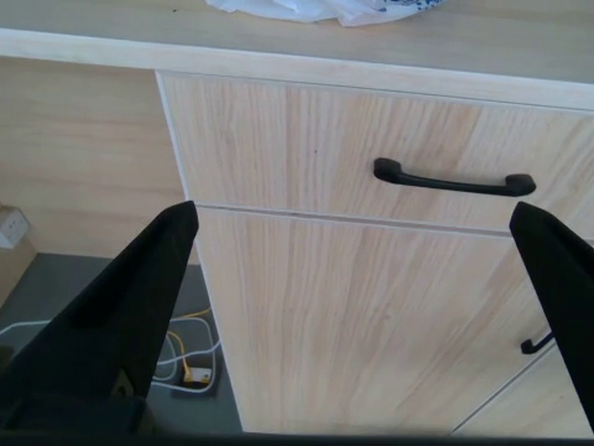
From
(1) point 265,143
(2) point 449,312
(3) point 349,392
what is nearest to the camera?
(1) point 265,143

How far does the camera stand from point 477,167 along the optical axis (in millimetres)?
299

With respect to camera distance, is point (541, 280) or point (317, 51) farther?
point (317, 51)

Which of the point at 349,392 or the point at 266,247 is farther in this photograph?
the point at 349,392

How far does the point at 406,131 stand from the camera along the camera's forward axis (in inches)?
11.05

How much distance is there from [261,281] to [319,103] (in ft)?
0.753

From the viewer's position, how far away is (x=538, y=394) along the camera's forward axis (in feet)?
2.058

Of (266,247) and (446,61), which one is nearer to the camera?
(446,61)

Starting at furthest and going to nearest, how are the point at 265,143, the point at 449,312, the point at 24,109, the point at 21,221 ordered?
the point at 21,221 > the point at 24,109 > the point at 449,312 > the point at 265,143

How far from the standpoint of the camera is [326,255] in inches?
15.68

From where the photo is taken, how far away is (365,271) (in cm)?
41.3

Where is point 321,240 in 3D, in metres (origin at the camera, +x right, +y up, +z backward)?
(0.023, -0.017, -0.382)

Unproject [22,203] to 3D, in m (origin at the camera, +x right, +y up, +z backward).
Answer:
(-0.732, 0.051, -1.153)

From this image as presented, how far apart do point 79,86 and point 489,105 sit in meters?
0.856

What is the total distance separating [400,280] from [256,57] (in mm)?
266

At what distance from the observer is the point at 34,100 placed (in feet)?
2.975

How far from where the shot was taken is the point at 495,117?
0.264m

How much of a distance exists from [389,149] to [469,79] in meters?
0.071

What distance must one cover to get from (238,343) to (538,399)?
0.502m

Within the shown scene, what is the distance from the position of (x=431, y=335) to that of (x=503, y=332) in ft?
0.285

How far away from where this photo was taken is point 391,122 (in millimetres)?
276

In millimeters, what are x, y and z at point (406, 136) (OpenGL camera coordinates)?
(77, 60, -283)

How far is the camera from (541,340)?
490 mm
